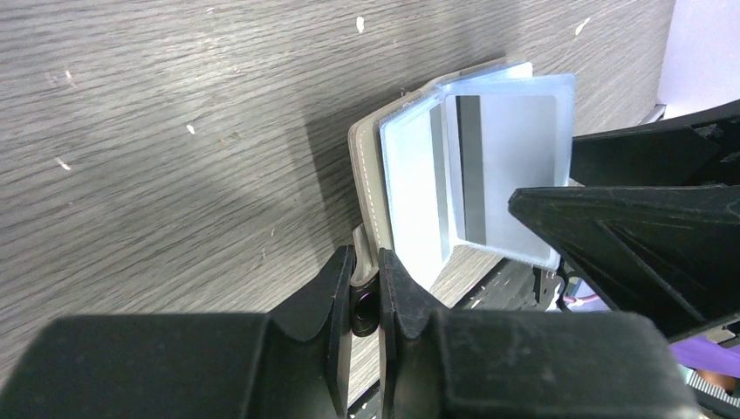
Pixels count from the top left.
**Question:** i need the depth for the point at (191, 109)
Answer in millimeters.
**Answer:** 119 mm

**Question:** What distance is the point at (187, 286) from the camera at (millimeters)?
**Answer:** 132 mm

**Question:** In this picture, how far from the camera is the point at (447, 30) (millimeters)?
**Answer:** 191 mm

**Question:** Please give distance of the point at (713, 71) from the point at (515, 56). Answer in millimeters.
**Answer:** 437 mm

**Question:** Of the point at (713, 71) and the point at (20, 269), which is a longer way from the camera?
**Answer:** the point at (713, 71)

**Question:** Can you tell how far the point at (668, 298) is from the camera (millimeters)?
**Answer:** 144 mm

